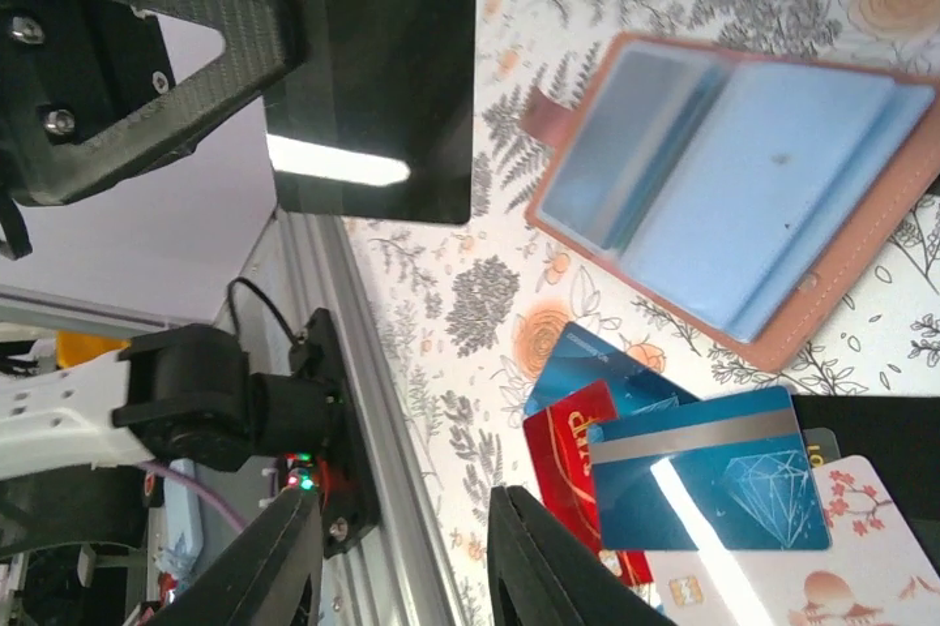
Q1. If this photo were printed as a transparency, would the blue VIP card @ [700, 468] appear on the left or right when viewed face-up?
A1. right

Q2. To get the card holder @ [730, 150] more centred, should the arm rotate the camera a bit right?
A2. yes

